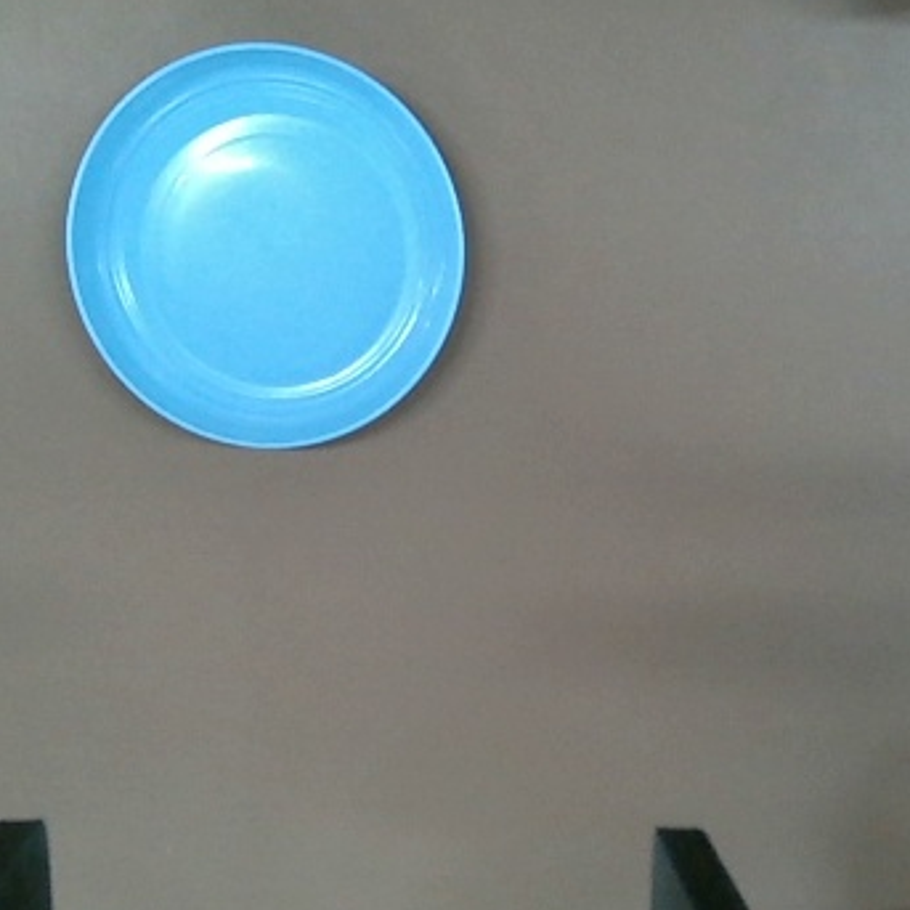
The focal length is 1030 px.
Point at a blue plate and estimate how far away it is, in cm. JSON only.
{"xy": [266, 221], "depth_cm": 52.5}
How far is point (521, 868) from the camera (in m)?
0.618
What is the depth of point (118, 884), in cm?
62.2
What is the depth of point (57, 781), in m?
0.606
